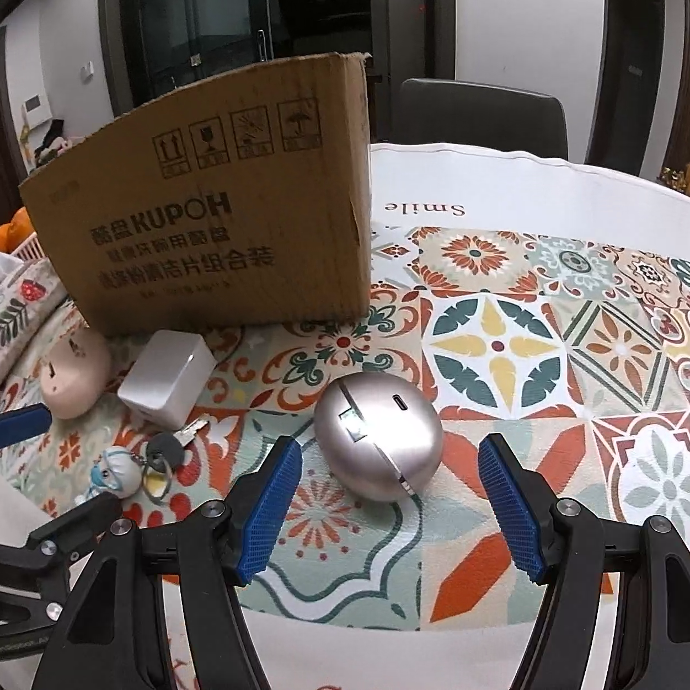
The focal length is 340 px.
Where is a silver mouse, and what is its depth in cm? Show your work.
Pixel: (378, 429)
Edges: (322, 454), (437, 416)
Apparent size = √((437 - 322)² + (454 - 416)²) = 121 px
Real size ≈ 4.9 cm
Distance from the camera = focal length × real size / apparent size = 340 × 4.9 / 121 = 13.8 cm
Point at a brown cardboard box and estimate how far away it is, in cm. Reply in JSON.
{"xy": [222, 203], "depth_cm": 13.5}
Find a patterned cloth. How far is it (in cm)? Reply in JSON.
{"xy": [654, 385], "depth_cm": 16.6}
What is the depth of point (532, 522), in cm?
7.0
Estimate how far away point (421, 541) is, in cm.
12.3
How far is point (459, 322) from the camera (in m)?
0.204
